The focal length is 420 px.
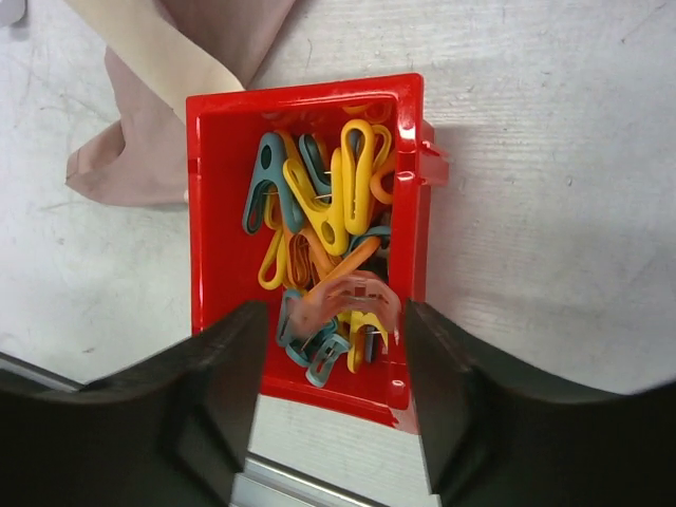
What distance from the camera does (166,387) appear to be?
0.233ft

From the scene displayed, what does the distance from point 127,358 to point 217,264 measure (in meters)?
0.21

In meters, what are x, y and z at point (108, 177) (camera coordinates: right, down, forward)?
(-0.193, -0.063, 0.349)

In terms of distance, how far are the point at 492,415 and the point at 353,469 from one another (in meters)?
0.25

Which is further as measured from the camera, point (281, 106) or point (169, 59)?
point (169, 59)

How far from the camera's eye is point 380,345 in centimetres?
25.6

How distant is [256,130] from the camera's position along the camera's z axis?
223 millimetres

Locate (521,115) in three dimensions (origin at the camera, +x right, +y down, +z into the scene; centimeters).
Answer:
(9.8, -7.2, 21.7)

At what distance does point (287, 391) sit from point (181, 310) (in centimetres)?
13.6

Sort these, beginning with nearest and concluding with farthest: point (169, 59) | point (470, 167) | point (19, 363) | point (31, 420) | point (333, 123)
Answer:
point (31, 420)
point (333, 123)
point (470, 167)
point (169, 59)
point (19, 363)

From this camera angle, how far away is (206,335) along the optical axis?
0.10m

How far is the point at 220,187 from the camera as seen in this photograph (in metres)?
0.22

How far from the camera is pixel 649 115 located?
19.5 cm

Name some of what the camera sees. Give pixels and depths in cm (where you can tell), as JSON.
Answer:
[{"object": "red bin", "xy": [211, 211], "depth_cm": 21.8}, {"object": "blurred pale orange clip", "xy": [354, 296]}]

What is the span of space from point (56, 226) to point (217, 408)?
1.252 ft

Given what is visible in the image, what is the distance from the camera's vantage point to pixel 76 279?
1.263 feet

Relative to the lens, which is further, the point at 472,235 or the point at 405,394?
the point at 472,235

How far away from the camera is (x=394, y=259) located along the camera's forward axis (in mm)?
175
